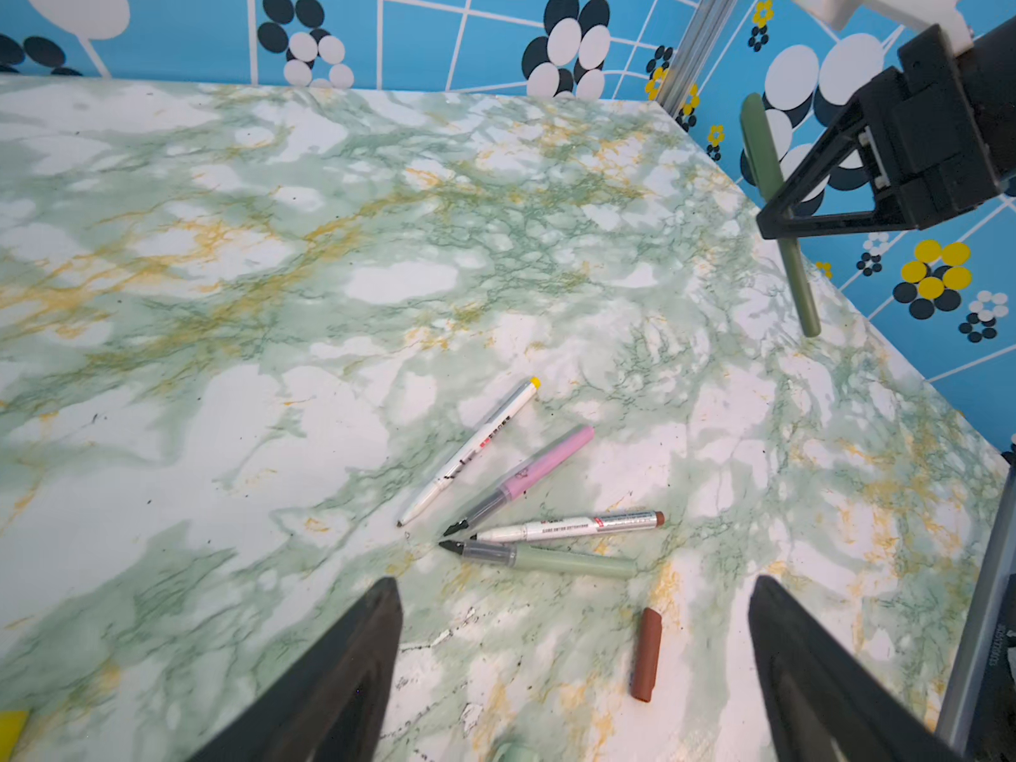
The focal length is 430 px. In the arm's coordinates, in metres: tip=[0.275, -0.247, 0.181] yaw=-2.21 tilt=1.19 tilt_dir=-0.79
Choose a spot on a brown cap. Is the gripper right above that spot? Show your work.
Brown cap: pixel (646, 653)
Spot straight below the gripper: (447, 675)
Gap right in the image ≈ 0.109 m
Gap up in the image ≈ 0.013 m
Image right, in the arm's axes = (cos(yaw), sin(yaw)) = (cos(-2.21), sin(-2.21)) = (-0.597, -0.803)
Image up, in the arm's axes = (-sin(yaw), cos(yaw)) = (0.803, -0.597)
Move = gap right * image right + gap up * image up = 0.109 * (-0.597, -0.803) + 0.013 * (0.803, -0.597) = (-0.055, -0.095) m
Goal = tip + move = (0.275, -0.247) + (-0.055, -0.095) = (0.220, -0.342) m
Distance to move = sqrt((-0.055)^2 + (-0.095)^2) = 0.110 m
Lined up (within 0.02 m)? 0.110 >= 0.02, so no
